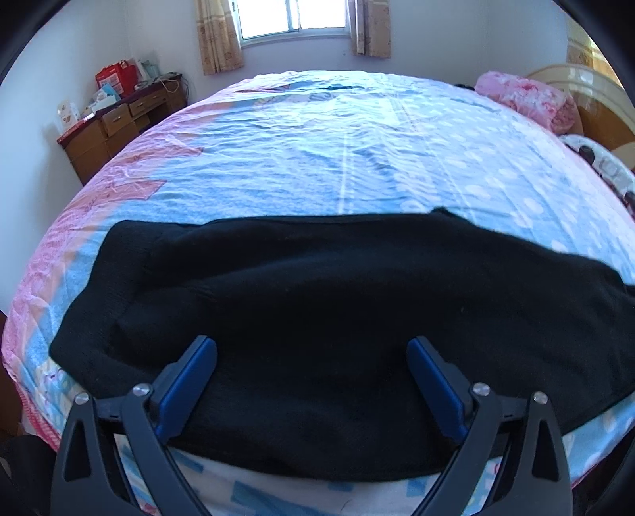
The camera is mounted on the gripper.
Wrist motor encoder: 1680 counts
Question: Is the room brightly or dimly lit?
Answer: Brightly lit

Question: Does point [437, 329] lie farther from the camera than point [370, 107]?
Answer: no

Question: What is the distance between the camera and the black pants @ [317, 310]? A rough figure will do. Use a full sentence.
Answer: From the lens, the black pants @ [317, 310] is about 11 cm away.

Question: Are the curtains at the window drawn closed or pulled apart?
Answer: Pulled apart

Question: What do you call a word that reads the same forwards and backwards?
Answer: A palindrome

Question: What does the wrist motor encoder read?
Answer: The wrist motor encoder reads 1680 counts.

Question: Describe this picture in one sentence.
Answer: A gripper with blue-padded fingers is in front of a piece of black clothing spread out on a bed with a blue and pink sheet, with a wooden desk and a window behind.

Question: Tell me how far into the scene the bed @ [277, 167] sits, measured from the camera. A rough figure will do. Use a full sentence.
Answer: In this image, the depth of the bed @ [277, 167] is roughly 25 cm.

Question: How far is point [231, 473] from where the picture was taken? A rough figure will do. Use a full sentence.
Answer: Point [231, 473] sits 8 cm from the camera.

